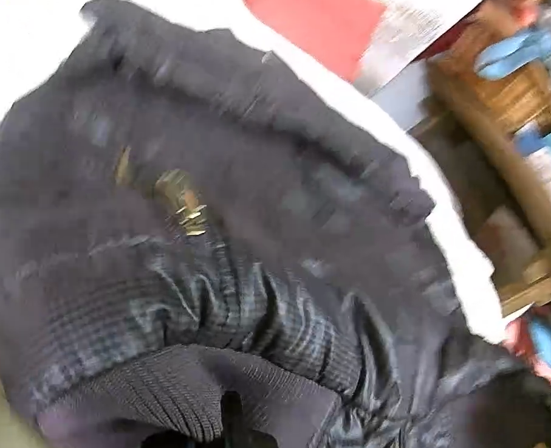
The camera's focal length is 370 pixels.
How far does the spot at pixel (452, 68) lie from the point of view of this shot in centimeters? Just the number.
99.3
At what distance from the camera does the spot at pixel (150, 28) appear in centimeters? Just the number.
29.5
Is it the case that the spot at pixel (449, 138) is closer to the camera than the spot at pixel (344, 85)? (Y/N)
N.
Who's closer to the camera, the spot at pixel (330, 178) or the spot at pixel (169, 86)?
spot at pixel (169, 86)
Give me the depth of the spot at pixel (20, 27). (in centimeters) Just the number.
27.0
